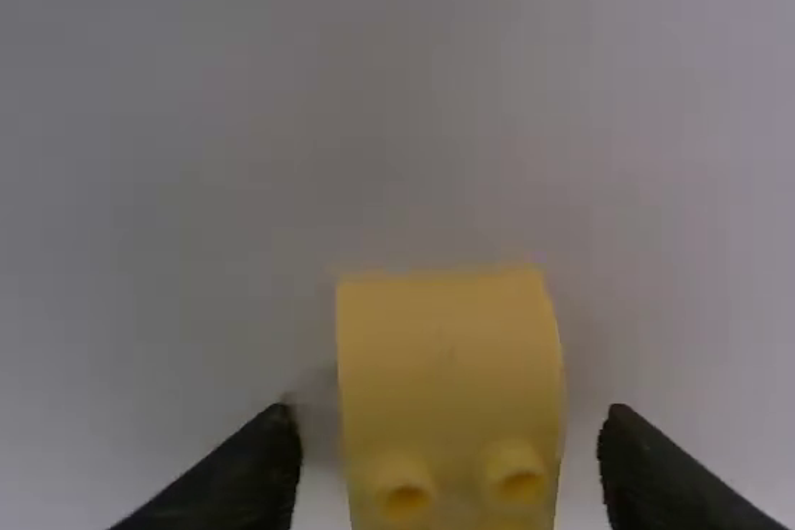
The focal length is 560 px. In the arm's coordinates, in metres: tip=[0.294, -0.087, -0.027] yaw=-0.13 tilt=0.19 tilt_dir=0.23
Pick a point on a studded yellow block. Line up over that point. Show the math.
Studded yellow block: at (449, 379)
Where the gripper would land: (447, 437)
Offset right in the picture ≈ -0.001 m
Offset up in the picture ≈ 0.022 m
Picture right, in the arm's axes = (cos(yaw), sin(yaw)) = (cos(-0.13), sin(-0.13)) = (0.992, -0.130)
Picture up, in the arm's axes = (-sin(yaw), cos(yaw)) = (0.130, 0.992)
Move = offset right × picture right + offset up × picture up = -0.001 × (0.992, -0.130) + 0.022 × (0.130, 0.992) = (0.002, 0.022) m
Target = tip + move = (0.294, -0.087) + (0.002, 0.022) = (0.296, -0.065) m
Length of the move = √(0.002² + 0.022²) = 0.022 m
Lined up before the move (within 0.02 m)? 0.022 ≥ 0.02, so no
